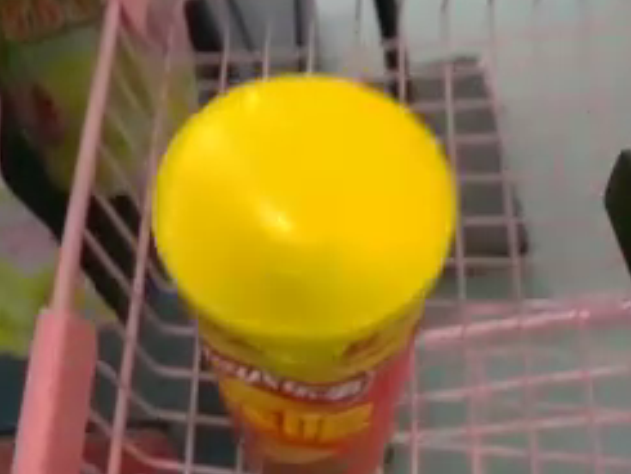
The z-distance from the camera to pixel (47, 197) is 550 mm.
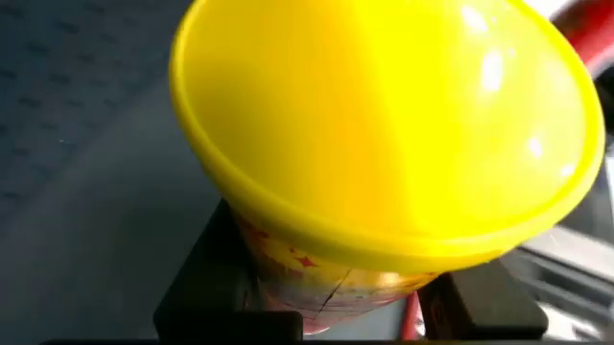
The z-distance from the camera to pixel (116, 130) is 281 mm.
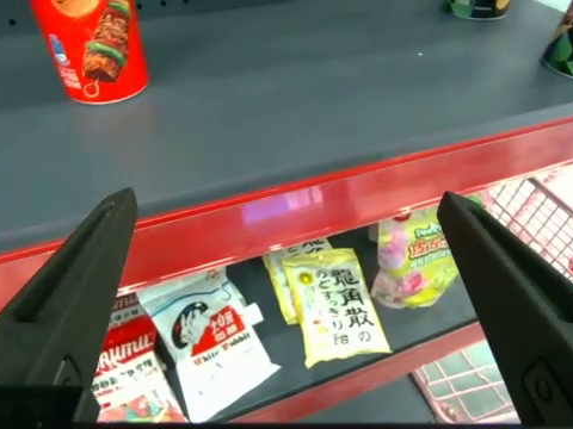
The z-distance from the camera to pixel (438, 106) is 296 mm.
